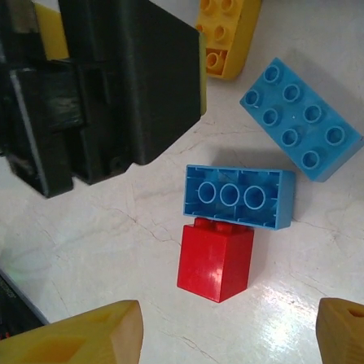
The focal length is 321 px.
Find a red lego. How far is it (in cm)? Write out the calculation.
Position in the image: (217, 261)
Opposite edges: (209, 299), (220, 221)
Apparent span = √((220 - 209)² + (299 - 221)²) = 79 px
True span ≈ 4.4 cm
Distance = focal length · true span / apparent span = 321 · 4.4 / 79 = 17.9 cm
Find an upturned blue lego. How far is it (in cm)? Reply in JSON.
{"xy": [239, 196], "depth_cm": 17.9}
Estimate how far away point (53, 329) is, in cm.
7.3
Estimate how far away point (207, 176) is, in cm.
19.6
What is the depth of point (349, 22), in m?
0.17
